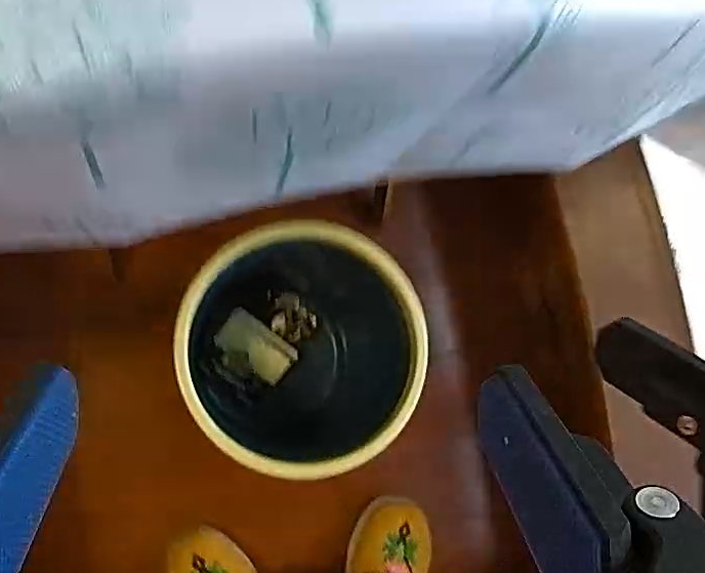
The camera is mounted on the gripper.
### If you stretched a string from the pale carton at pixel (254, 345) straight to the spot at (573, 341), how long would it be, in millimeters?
About 473 millimeters

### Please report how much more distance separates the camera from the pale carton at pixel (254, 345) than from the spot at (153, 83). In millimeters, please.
About 609 millimeters

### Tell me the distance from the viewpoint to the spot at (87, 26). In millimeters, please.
About 168 millimeters

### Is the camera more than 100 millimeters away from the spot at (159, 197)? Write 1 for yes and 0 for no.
1

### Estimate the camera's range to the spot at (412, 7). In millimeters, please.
About 198 millimeters

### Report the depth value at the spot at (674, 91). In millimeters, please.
About 332 millimeters

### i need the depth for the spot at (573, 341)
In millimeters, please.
About 910 millimeters

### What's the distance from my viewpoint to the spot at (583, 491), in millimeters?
About 84 millimeters

